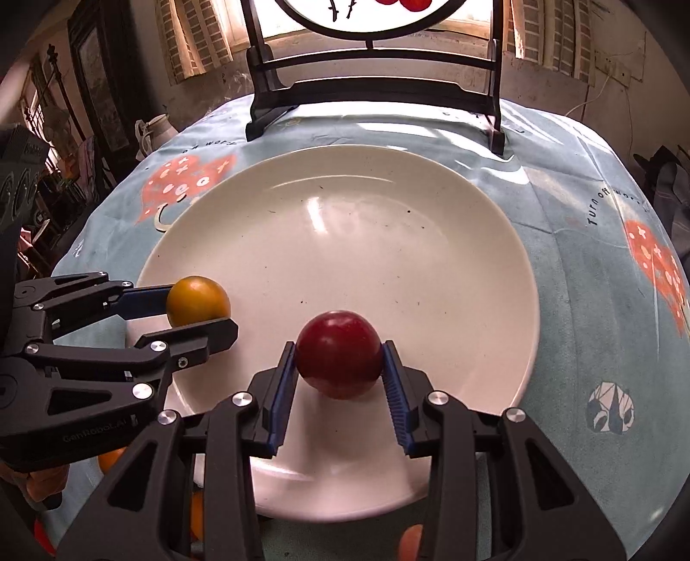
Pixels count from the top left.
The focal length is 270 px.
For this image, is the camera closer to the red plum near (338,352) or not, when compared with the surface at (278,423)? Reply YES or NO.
NO
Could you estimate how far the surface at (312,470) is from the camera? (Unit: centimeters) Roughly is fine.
10 cm
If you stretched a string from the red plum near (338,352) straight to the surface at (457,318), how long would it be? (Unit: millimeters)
76 mm
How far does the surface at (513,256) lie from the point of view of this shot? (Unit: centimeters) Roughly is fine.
13 cm
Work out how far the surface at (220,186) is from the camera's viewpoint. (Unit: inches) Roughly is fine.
8 in
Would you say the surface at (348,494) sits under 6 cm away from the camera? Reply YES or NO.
NO
